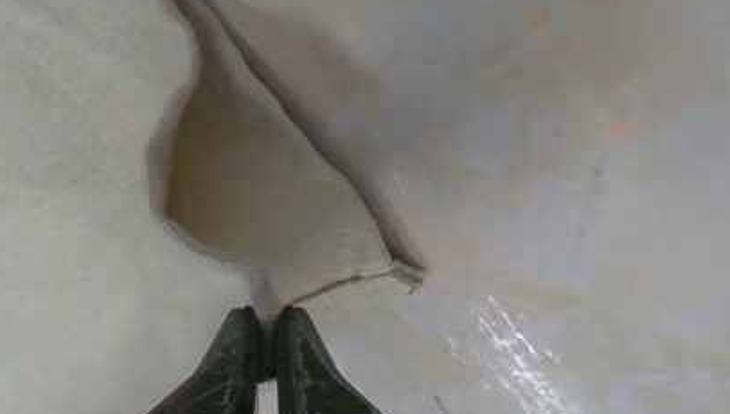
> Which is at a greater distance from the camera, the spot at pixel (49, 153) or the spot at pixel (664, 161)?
The spot at pixel (49, 153)
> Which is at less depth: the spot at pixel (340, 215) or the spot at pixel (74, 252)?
The spot at pixel (340, 215)
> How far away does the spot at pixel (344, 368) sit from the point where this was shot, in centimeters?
Approximately 20.6 cm
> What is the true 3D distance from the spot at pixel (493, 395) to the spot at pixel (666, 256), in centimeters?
Approximately 6.1 cm
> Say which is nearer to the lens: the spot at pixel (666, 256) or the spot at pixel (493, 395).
The spot at pixel (666, 256)
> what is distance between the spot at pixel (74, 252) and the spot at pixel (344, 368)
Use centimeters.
Approximately 7.9 cm
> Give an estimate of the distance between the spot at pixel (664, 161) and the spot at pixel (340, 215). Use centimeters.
Approximately 6.6 cm
